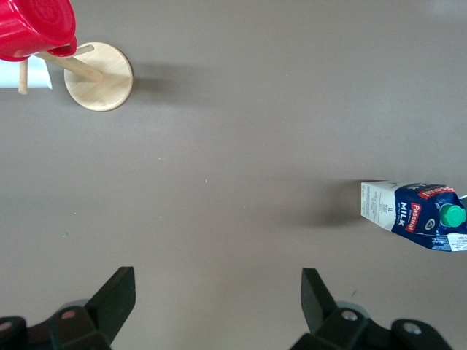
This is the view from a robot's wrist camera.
required lateral move for the red ribbed cup at 36,25:
Left.
the red ribbed cup at 36,25 camera depth:
25.5 centimeters.
Up/down to aim the gripper at the red ribbed cup at 36,25 (camera frame):
Up.
